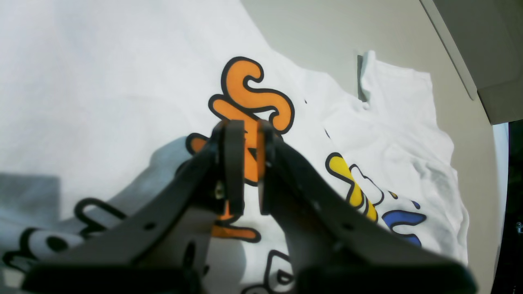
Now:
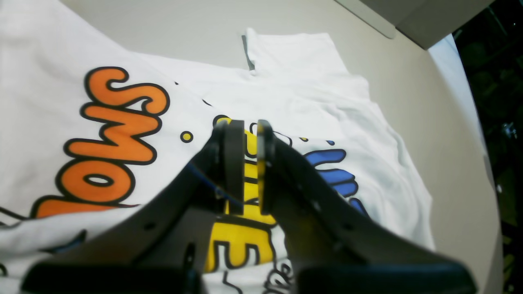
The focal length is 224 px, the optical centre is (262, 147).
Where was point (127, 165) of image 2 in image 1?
hidden
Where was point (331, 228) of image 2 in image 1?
on the gripper
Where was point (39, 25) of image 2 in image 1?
out of view
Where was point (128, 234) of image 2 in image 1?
on the gripper
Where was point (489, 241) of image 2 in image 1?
out of view
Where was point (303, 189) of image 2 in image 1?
on the gripper
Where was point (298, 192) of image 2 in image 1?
on the gripper
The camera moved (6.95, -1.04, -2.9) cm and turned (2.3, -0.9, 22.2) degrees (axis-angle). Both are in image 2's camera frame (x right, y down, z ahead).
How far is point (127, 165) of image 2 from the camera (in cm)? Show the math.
Match in image 1: hidden, so can't triangulate
Depth: about 15.4 cm
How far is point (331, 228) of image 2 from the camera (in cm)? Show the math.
Match in image 1: it moves with the camera, so can't triangulate
Depth: about 5.8 cm
